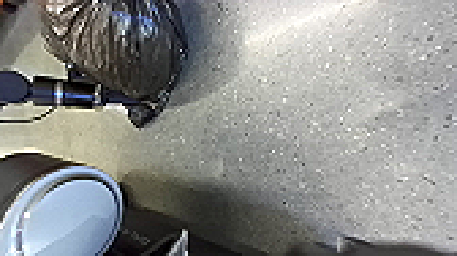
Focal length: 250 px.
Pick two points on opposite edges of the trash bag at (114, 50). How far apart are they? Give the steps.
True size ≈ 24.4 cm
Endpoints: (50, 50), (183, 50)
Apparent size = 183 - 50 = 133 px
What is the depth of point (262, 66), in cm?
41.7
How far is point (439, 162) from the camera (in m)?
0.295
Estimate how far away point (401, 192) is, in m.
0.321
